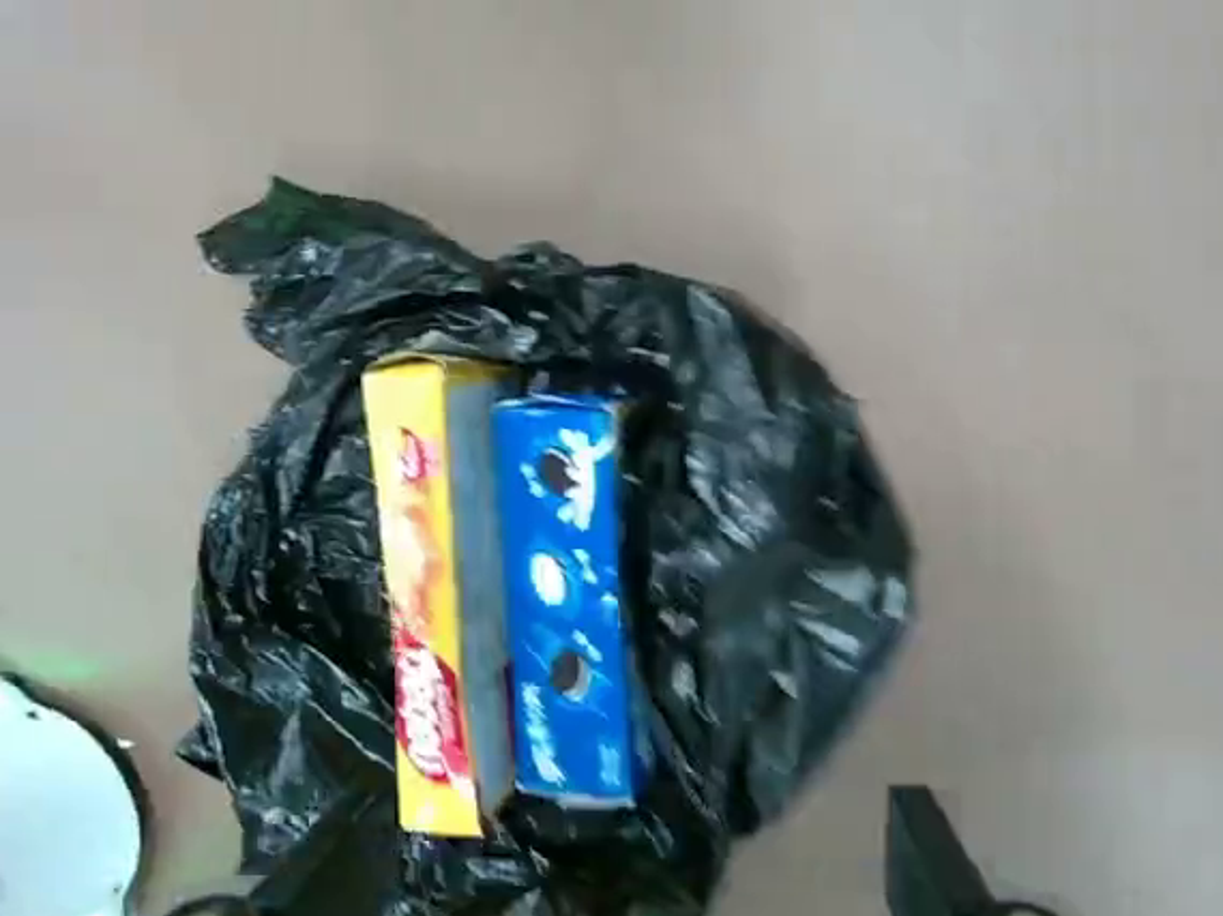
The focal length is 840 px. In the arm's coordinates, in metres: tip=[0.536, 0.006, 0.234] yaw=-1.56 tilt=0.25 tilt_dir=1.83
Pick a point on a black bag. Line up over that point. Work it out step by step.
Black bag: at (764, 558)
Going straight down, the gripper lands at: (769, 601)
Gap right in the picture ≈ -0.002 m
Gap up in the picture ≈ 0.015 m
Picture right, in the arm's axes = (cos(yaw), sin(yaw)) = (cos(-1.56), sin(-1.56)) = (0.011, -1.000)
Picture up, in the arm's axes = (-sin(yaw), cos(yaw)) = (1.000, 0.011)
Move = gap right * picture right + gap up * picture up = -0.002 * (0.011, -1.000) + 0.015 * (1.000, 0.011) = (0.015, 0.002) m
Goal = tip + move = (0.536, 0.006) + (0.015, 0.002) = (0.551, 0.008) m
Length of the move = sqrt(0.015^2 + 0.002^2) = 0.015 m
Lined up before the move (within 0.02 m)? 0.015 < 0.02, so yes
